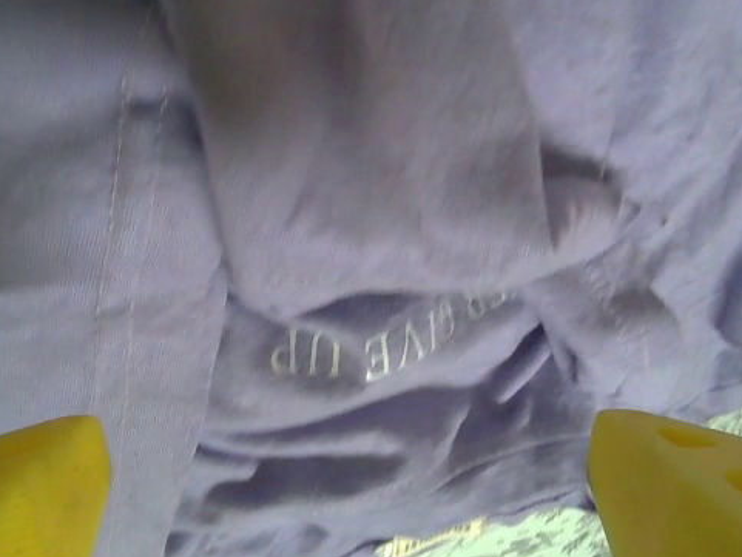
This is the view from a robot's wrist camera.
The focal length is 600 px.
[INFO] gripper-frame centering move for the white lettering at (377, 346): right 0.9cm, down 3.2cm
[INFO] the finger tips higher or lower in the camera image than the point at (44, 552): higher
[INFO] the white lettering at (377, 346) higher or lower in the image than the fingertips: higher
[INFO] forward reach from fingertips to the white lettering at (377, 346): 6.5cm
